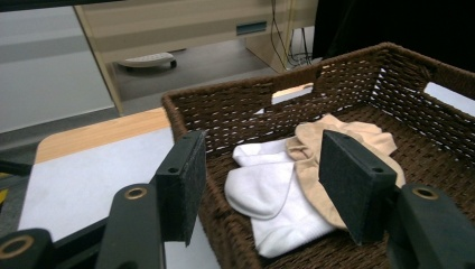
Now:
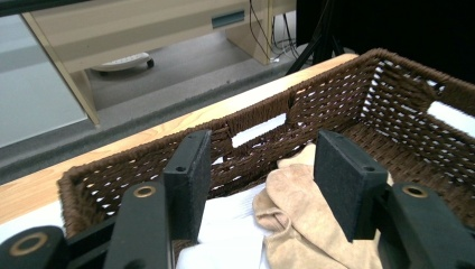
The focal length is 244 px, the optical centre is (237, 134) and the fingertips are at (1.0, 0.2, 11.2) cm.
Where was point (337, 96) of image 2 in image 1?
[353, 77]
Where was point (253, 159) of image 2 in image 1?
[285, 116]
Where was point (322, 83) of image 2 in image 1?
[342, 63]
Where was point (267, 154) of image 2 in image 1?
[295, 115]
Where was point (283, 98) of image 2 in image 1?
[313, 68]
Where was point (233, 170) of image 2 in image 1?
[270, 122]
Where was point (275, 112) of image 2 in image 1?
[306, 79]
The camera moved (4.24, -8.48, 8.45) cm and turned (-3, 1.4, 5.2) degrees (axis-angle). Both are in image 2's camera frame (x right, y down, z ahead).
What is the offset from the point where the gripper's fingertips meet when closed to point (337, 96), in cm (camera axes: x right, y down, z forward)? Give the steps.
Same point in image 1: (353, 77)
Lens distortion: small
Corrected for the turn = (353, 77) rotated by (3, -1.4, -5.2) degrees = (341, 54)
Disparity in y = 54 − 96 = -42 px
Pixels from centre = 54 − 134 = -80 px
Depth = (focal length × move down − pixels from centre × move ahead) / disparity = (244 × (-8.48) − (-80) × 8.45) / (-42) = (-2069.12 − (-676)) / (-42) = -1393.12 / (-42) = 33.2 cm
Right of the camera = (x − centre x) × depth / focal length = (337 − 237) × 33.2 / 244 = 13.6 cm
Down from the camera = (y − centre y) × depth / focal length = (96 − 134) × 33.2 / 244 = -5.2 cm
From the fingertips = (right, down, depth) − fingertips = (13.6, -5.2, 33.2) − (1.0, 0.2, 11.2) = (12.6, -5.4, 22.0) cm
Between the fingers? no
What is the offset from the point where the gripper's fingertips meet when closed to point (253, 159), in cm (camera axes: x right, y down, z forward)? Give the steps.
Same point in image 1: (285, 116)
Lens distortion: small
Corrected for the turn = (285, 116) rotated by (3, -1.4, -5.2) degrees = (277, 99)
Disparity in y = 99 − 159 = -60 px
Pixels from centre = 99 − 134 = -35 px
Depth = (focal length × move down − pixels from centre × move ahead) / disparity = (244 × (-8.48) − (-35) × 8.45) / (-60) = (-2069.12 − (-295.75)) / (-60) = -1773.37 / (-60) = 29.6 cm
Right of the camera = (x − centre x) × depth / focal length = (253 − 237) × 29.6 / 244 = 1.9 cm
Down from the camera = (y − centre y) × depth / focal length = (159 − 134) × 29.6 / 244 = 3.0 cm
From the fingertips = (right, down, depth) − fingertips = (1.9, 3.0, 29.6) − (1.0, 0.2, 11.2) = (0.9, 2.8, 18.4) cm
Between the fingers? no
